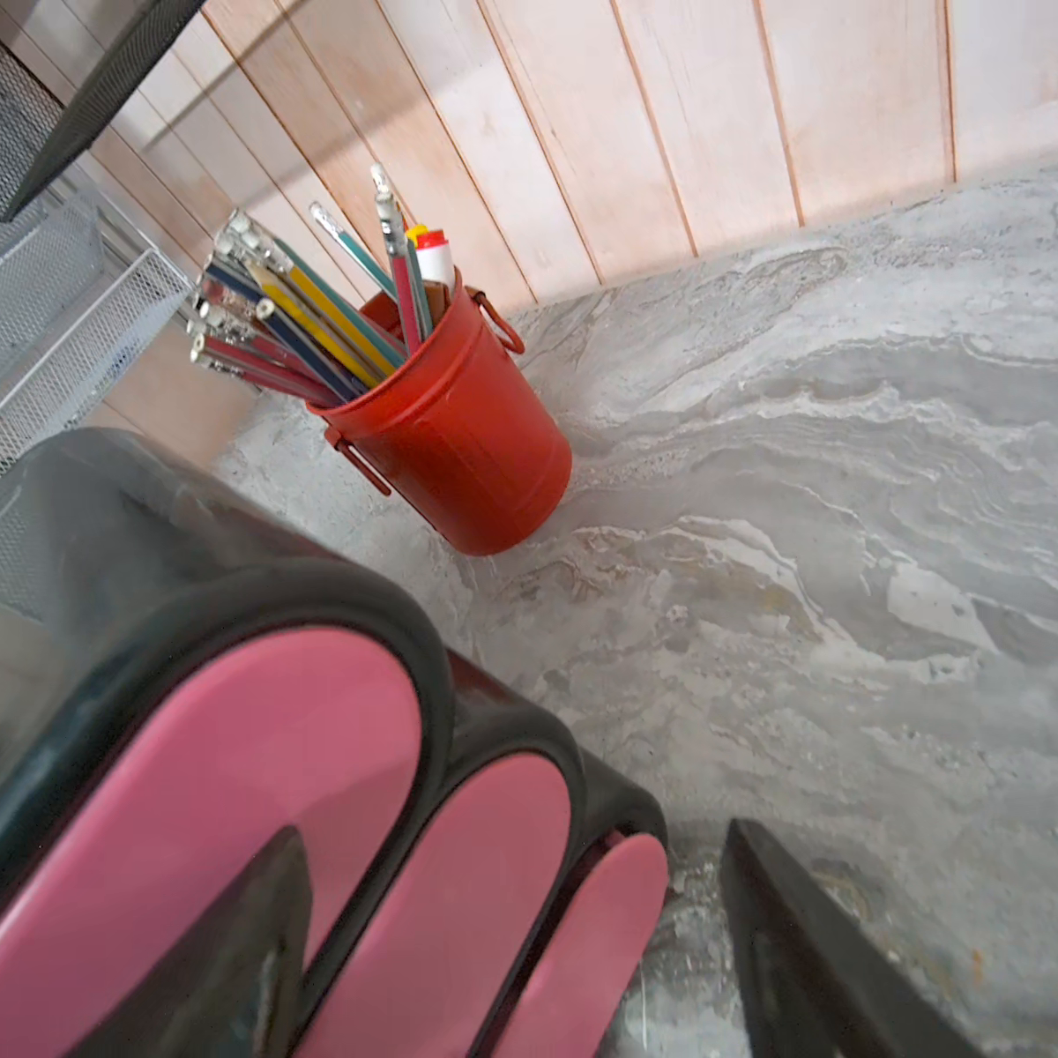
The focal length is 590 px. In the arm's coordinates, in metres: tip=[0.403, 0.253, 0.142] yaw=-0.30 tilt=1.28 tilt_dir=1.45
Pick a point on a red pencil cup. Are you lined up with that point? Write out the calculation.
Red pencil cup: at (453, 435)
Going straight down, the gripper lands at: (756, 983)
Gap right in the picture ≈ -0.067 m
Gap up in the picture ≈ 0.194 m
Picture right, in the arm's axes = (cos(yaw), sin(yaw)) = (cos(-0.30), sin(-0.30)) = (0.955, -0.296)
Picture up, in the arm's axes = (-sin(yaw), cos(yaw)) = (0.296, 0.955)
Move = gap right × picture right + gap up × picture up = -0.067 × (0.955, -0.296) + 0.194 × (0.296, 0.955) = (-0.007, 0.205) m
New position = tip + move = (0.403, 0.253) + (-0.007, 0.205) = (0.396, 0.458) m
Length of the move = √((-0.007)² + 0.205²) = 0.205 m
Lined up (within 0.02 m)? 0.205 ≥ 0.02, so no
